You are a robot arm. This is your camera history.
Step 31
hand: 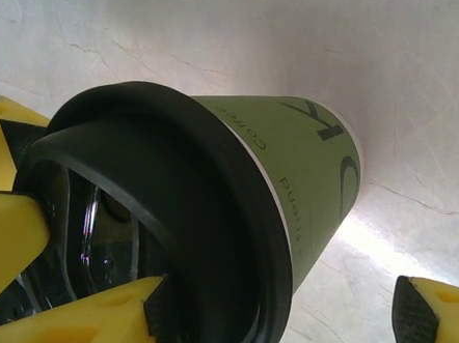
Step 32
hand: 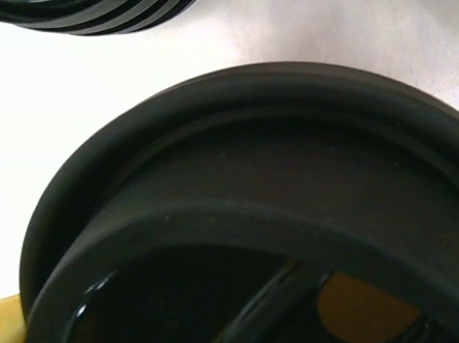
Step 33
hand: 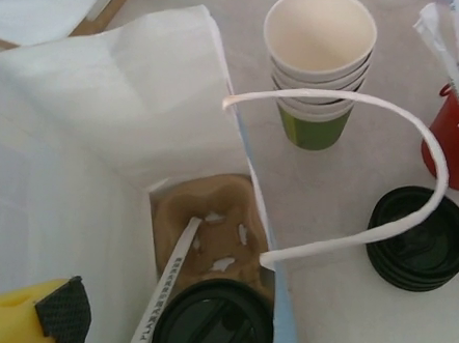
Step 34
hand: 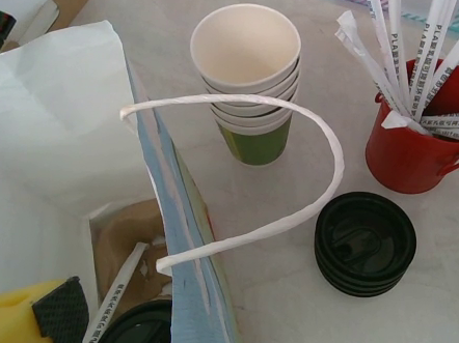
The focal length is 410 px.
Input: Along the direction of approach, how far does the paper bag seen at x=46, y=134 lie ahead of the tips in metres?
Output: Looks like 0.166 meters.
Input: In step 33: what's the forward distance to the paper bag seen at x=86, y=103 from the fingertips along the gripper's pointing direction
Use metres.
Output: 0.166 meters along the approach axis.
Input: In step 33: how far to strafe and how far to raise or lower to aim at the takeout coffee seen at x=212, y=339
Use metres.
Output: Shift it 0.047 meters left and 0.161 meters down.
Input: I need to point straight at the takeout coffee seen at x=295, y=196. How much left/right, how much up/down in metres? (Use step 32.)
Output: It needs 0.000 meters right and 0.047 meters up.
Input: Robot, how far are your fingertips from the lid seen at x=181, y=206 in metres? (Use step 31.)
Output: 0.032 meters from the fingertips.
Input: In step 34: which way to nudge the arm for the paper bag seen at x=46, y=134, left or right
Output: It's left for the paper bag seen at x=46, y=134.
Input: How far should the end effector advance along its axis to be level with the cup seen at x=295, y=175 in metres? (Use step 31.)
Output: I'd say 0.033 meters.
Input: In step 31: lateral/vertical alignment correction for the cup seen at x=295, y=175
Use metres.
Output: Jog 0.003 meters right and 0.013 meters up.
